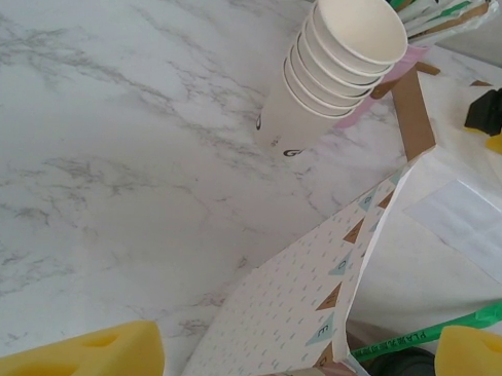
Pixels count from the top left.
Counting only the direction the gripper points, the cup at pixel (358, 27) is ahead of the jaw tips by 32.9 centimeters.
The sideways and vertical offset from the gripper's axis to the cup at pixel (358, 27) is 4.8 centimeters right and 5.0 centimeters up.
